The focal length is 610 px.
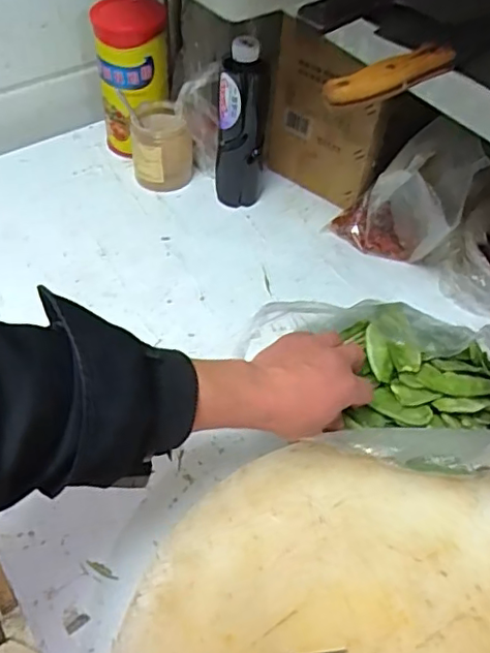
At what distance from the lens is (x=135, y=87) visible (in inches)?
32.74

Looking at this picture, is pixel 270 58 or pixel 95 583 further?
pixel 270 58

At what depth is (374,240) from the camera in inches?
32.02

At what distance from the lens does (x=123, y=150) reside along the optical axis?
913 mm

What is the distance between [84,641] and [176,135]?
60.6 centimetres

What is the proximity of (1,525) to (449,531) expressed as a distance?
1.325ft

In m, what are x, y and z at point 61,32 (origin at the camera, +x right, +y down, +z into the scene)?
(-0.296, -0.474, 0.953)

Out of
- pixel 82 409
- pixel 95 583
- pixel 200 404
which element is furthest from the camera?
pixel 95 583

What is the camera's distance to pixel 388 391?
59.0 cm

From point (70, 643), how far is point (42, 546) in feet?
0.29

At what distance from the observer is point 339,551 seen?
1.718 ft

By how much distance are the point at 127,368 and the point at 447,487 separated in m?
0.34

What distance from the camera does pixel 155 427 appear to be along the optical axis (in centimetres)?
38.2

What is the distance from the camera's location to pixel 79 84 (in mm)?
961

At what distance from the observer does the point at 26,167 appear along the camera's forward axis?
889 millimetres

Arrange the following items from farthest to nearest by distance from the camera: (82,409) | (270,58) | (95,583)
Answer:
(270,58), (95,583), (82,409)

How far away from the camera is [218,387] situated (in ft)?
1.45

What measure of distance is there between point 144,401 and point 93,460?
4.7 centimetres

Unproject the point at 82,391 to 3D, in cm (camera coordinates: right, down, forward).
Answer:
(-9.5, 3.8, 35.2)

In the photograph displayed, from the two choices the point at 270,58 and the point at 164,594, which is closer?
the point at 164,594

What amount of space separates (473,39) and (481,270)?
10.26 inches

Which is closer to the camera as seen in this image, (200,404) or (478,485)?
(200,404)

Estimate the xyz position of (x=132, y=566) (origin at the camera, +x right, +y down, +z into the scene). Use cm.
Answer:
(-10.1, 21.6, 55.1)
